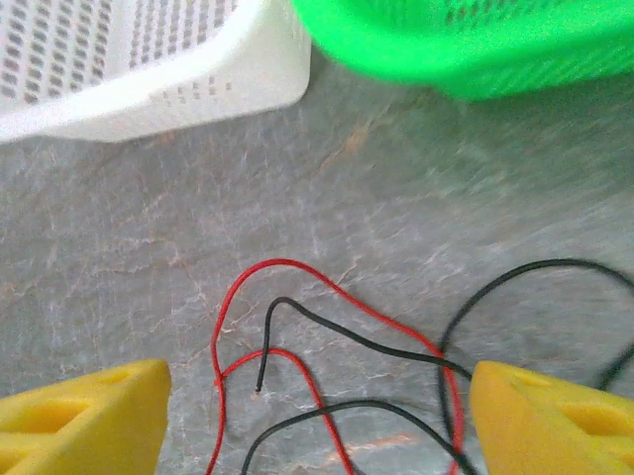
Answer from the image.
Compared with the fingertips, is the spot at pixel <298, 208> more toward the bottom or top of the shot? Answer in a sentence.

The spot at pixel <298, 208> is closer to the top edge than the fingertips.

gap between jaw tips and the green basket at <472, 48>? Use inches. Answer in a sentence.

From the fingertips, the distance to the green basket at <472, 48> comes to 4 in.

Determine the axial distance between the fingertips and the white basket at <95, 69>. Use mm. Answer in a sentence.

The axial distance from the jaws to the white basket at <95, 69> is 282 mm.

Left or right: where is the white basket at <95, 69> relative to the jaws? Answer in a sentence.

To center on the white basket at <95, 69>, the arm must translate left.

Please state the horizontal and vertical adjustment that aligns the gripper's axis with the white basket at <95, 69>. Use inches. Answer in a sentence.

To center the white basket at <95, 69> on the tool axis, the gripper moves 7 in to the left and 2 in up.

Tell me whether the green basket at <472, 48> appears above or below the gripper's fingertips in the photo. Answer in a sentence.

In the photo, the green basket at <472, 48> is above the gripper's fingertips.

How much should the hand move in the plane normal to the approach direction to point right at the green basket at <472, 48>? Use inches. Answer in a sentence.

To line the gripper up with the green basket at <472, 48> in its own frame, it should move 2 in to the right and 3 in up.

